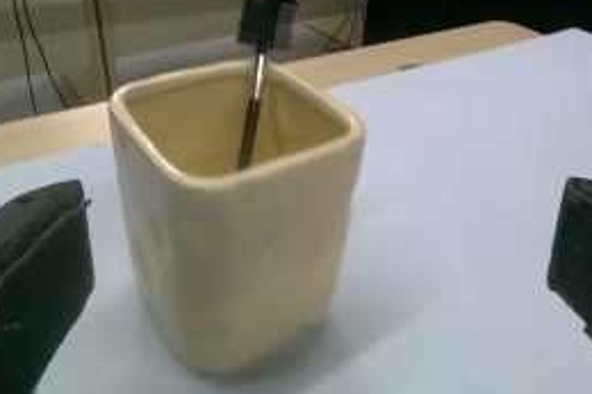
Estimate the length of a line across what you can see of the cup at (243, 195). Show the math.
Physical size ≈ 13.2 cm
Edge pixels: (173, 73), (315, 322)
Size in pixels = √((315 - 173)² + (322 - 73)²) = 287 px
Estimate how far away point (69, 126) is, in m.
0.42
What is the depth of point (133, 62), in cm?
154.4
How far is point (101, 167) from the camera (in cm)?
33.9
